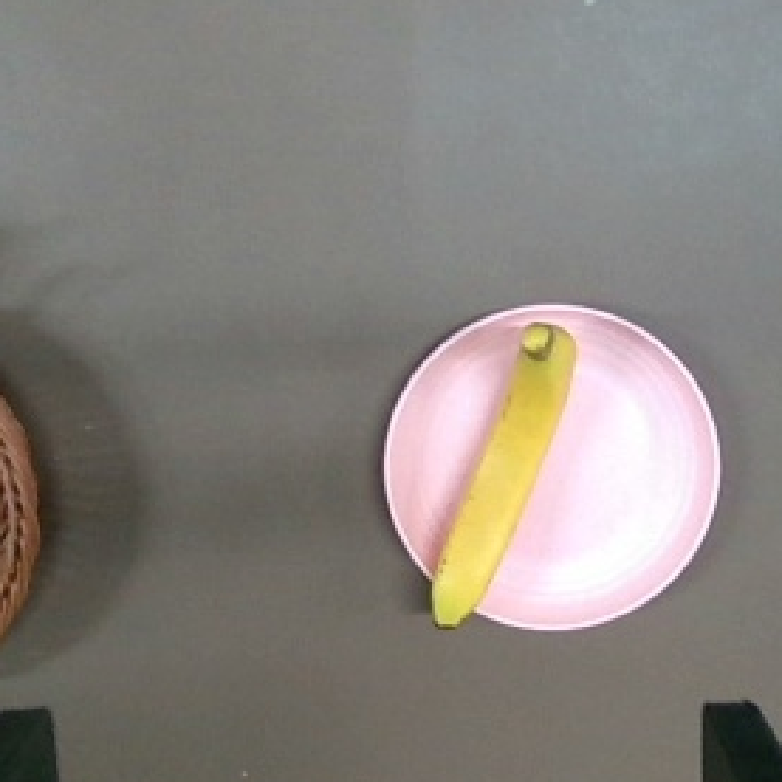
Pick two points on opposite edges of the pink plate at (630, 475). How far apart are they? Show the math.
Real size ≈ 19.5 cm
Edge pixels: (385, 467), (718, 467)
Size in the image = 718 - 385 = 333 px
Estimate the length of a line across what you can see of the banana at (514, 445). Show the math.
Real size ≈ 18.6 cm
Edge pixels: (448, 625), (558, 329)
Size in the image = √((558 - 448)² + (625 - 329)²) = 316 px
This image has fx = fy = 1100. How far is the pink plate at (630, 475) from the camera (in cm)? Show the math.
Distance = focal length × real size / size in the image = 1100 × 19.5 / 333 = 64.4 cm
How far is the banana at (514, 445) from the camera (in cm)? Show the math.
Distance = focal length × real size / size in the image = 1100 × 18.6 / 316 = 64.7 cm
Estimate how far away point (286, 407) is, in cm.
66.7
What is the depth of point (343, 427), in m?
0.67
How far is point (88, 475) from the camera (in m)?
0.68
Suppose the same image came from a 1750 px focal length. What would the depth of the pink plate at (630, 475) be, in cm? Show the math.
Distance = focal length × real size / size in the image = 1750 × 19.5 / 333 = 102.5 cm
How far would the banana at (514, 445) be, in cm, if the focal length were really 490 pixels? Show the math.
Distance = focal length × real size / size in the image = 490 × 18.6 / 316 = 28.8 cm
